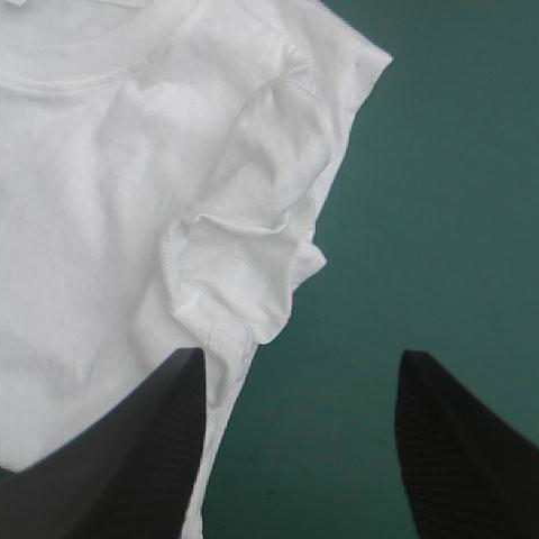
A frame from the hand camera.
### would 23 cm of forward travel leave the gripper short of the T-shirt at <243, 258>
[A] Yes [B] No
[B] No

### Could you work out how far sideways the hand has to go to line up with the T-shirt at <243, 258>?
[A] 3.1 cm to the left [B] 3.1 cm to the right
[A] 3.1 cm to the left

